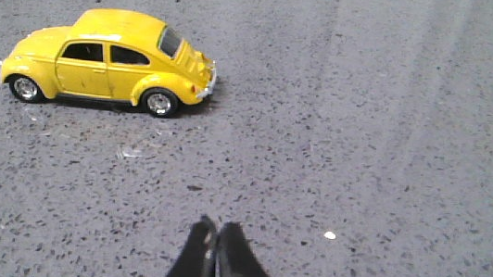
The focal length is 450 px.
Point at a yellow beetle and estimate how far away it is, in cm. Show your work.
Position in the image: (109, 60)
Endpoints: (13, 49), (217, 71)
Size in pixels = sqrt((217 - 13)**2 + (71 - 49)**2) = 205 px
Actual size ~ 10.6 cm
Depth = focal length * actual size / size in pixels = 450 * 10.6 / 205 = 23.3 cm
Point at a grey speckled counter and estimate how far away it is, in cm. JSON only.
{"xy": [361, 103], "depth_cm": 24.8}
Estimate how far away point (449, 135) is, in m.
0.227
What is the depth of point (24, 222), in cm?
17.4
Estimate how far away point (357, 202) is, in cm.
18.8
